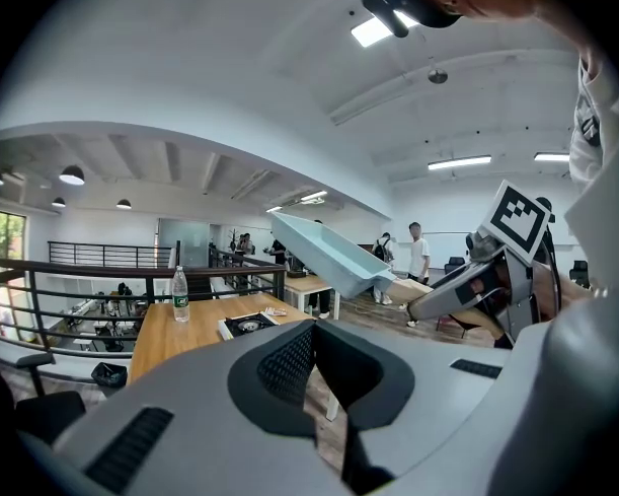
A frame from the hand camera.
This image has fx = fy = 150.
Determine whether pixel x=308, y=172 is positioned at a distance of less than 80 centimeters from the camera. no
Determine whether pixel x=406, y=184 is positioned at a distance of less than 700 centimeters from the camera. yes
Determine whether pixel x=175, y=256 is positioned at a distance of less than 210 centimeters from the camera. no
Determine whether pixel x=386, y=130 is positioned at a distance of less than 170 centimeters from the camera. no
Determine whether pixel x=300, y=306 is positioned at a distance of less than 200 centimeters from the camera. yes
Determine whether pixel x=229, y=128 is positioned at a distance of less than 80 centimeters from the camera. no
